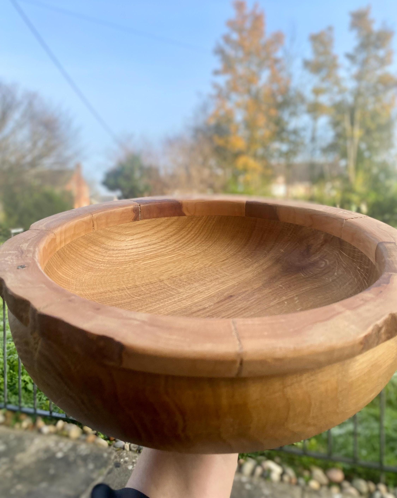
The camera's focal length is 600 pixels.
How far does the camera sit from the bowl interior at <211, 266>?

49 centimetres.

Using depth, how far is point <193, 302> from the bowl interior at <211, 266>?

4 centimetres.

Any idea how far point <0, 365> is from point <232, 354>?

23 centimetres.

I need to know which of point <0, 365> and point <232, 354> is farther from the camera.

Point <0, 365>.

